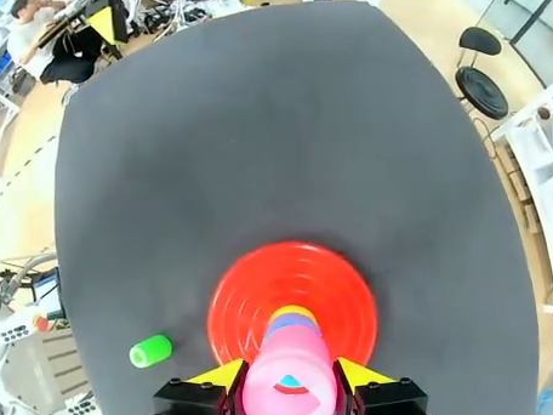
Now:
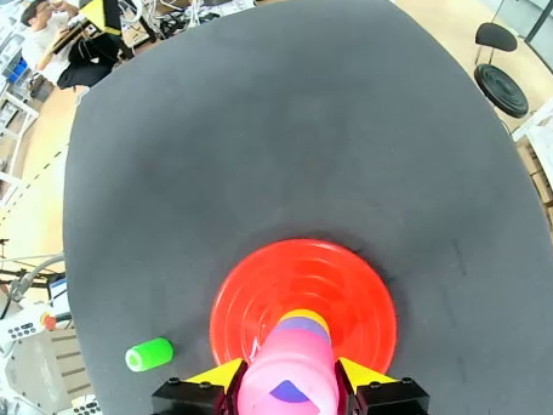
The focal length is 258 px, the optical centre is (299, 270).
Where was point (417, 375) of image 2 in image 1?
[398, 364]
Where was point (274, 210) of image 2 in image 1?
[264, 214]
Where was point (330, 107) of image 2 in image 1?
[317, 114]
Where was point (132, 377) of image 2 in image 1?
[132, 375]
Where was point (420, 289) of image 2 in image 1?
[398, 286]
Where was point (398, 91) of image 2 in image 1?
[382, 98]
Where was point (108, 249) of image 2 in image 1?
[102, 251]
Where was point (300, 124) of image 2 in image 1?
[288, 130]
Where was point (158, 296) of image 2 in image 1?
[154, 296]
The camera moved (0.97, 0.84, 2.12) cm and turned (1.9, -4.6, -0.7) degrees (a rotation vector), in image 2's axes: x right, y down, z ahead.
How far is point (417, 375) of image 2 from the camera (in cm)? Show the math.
In image 1: (398, 364)
Lens distortion: too large to triangulate
Estimated depth ≈ 22.3 cm
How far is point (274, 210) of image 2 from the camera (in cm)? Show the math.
In image 1: (264, 214)
Lens distortion: small
Without the rotation = (264, 214) rotated by (-1.9, 4.6, 0.7) degrees = (286, 223)
Parallax in y = 223 - 210 = 13 px
Pixels from centre = 223 - 270 = -47 px
Depth = (focal length × move down - pixels from centre × move ahead) / parallax = (258 × 0.84 - (-47) × 2.12) / 13 = (216.72 - (-99.64)) / 13 = 316.36 / 13 = 24.3 cm
